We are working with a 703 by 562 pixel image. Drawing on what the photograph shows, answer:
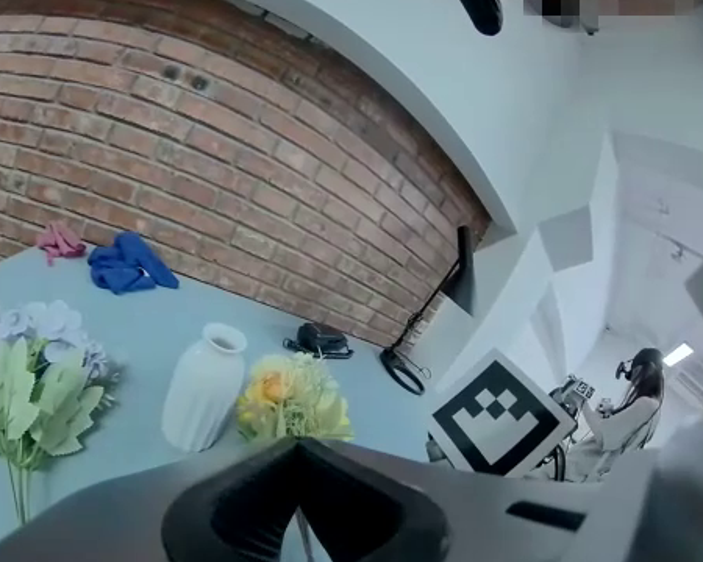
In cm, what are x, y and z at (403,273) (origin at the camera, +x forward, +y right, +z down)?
(84.7, 18.3, -2.6)

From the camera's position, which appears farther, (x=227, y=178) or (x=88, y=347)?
(x=227, y=178)

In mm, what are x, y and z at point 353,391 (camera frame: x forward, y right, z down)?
(464, 12, 229)

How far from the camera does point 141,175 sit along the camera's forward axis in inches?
15.15

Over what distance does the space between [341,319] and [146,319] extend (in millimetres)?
587

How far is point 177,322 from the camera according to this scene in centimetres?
32.1

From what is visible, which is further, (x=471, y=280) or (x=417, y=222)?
(x=417, y=222)

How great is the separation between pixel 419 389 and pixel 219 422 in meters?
0.680

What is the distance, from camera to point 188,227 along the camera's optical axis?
0.474 m

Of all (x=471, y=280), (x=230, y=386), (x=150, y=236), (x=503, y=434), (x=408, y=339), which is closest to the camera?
(x=503, y=434)

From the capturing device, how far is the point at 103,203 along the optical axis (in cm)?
35.1

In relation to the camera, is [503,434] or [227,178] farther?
[227,178]

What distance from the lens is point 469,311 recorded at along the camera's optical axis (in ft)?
2.131

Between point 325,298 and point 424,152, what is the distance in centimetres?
55.4

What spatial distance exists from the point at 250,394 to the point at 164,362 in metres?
0.135

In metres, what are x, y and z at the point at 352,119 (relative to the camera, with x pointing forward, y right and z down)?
(0.588, 0.018, -0.427)

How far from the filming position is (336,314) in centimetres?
76.7

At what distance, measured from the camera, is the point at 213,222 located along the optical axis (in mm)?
502

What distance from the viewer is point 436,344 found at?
0.945 metres

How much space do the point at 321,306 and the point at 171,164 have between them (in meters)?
0.558

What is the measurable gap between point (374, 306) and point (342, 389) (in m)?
0.421

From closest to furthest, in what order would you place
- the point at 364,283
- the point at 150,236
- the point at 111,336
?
the point at 111,336 < the point at 150,236 < the point at 364,283

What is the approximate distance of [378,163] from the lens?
0.666m
